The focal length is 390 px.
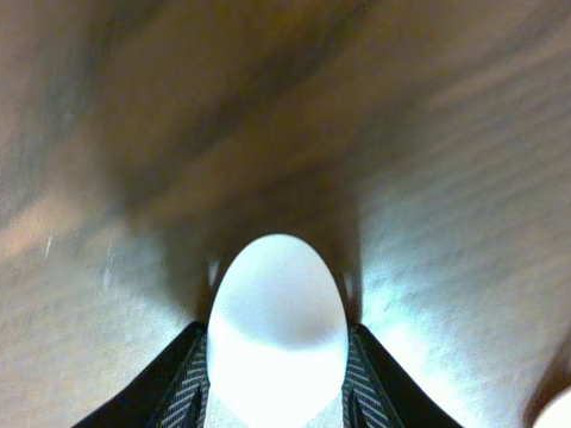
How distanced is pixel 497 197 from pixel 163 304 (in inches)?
3.11

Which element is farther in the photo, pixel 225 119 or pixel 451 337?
pixel 451 337

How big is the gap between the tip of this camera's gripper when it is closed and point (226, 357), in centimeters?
1.1

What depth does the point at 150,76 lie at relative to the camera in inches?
2.76

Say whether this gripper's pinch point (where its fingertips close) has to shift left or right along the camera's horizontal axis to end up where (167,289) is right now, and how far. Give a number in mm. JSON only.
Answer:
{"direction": "left", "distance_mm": 25}

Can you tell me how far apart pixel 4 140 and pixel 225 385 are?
75 millimetres

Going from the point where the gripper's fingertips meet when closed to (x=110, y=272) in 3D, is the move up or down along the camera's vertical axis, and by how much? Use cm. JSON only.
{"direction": "up", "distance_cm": 2.1}

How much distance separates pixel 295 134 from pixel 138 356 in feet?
0.237

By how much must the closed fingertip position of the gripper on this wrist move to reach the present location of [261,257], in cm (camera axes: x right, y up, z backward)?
(-0.2, 2.5, 0.9)

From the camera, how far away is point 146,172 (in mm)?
79

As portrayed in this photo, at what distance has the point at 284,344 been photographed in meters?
0.092

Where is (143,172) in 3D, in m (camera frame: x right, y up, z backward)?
(-0.029, 0.008, -0.079)

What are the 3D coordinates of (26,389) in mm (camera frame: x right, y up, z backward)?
(-75, -51, -108)

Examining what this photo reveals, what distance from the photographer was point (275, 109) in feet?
0.239

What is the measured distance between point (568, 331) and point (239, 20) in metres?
0.103

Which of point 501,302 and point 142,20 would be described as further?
point 501,302

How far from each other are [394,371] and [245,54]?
0.064 m

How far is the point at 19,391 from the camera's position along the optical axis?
109mm

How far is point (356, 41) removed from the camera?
6.7cm

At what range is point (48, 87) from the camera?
7.1 centimetres

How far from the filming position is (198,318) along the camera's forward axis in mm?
95

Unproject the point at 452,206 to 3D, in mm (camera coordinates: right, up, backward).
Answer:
(35, 2, -81)

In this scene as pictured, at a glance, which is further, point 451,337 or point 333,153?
point 451,337

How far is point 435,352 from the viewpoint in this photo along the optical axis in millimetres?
99

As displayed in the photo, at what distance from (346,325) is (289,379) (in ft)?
0.066
